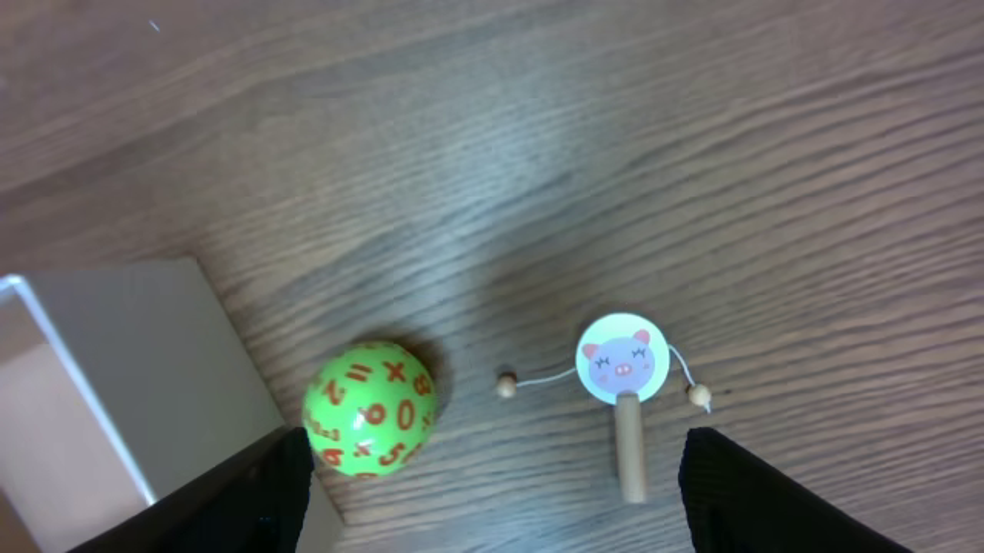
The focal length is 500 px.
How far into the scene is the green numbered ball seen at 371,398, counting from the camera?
22.6 centimeters
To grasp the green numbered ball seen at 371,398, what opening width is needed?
6.3 centimeters
